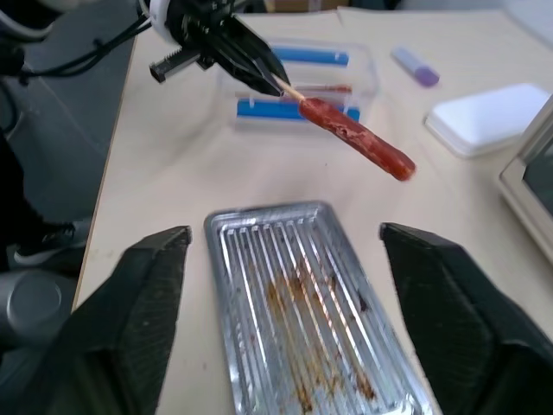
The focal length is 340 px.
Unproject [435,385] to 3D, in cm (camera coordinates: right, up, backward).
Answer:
(3.4, -3.7, -7.0)

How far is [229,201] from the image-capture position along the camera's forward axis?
372 millimetres

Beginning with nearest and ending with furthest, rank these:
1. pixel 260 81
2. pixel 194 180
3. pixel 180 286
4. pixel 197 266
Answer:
pixel 180 286, pixel 260 81, pixel 197 266, pixel 194 180

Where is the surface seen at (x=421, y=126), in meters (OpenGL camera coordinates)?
(0.214, 0.114, -0.488)

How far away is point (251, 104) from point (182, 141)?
9.8 cm

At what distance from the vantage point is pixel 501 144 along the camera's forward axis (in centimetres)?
46.0

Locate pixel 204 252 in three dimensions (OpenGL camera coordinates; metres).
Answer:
(-0.064, -0.044, -0.329)

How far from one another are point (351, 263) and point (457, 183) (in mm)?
192

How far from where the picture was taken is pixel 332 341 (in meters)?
0.284

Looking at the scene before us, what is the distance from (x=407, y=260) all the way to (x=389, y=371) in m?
0.227

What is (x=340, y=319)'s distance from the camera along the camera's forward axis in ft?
0.971

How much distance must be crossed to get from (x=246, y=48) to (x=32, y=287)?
36.5 cm

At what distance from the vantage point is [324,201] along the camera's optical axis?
374 mm

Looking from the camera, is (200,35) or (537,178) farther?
(537,178)

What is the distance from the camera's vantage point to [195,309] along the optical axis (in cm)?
29.3

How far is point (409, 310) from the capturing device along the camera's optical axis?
8.3 cm

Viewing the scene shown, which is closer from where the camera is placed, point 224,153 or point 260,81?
point 260,81

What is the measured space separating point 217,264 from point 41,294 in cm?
24.3

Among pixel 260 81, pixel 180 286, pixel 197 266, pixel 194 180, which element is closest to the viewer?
pixel 180 286

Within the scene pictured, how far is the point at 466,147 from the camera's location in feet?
1.454

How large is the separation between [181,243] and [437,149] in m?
0.449

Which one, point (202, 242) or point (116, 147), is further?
point (116, 147)

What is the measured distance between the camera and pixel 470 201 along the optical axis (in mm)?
398
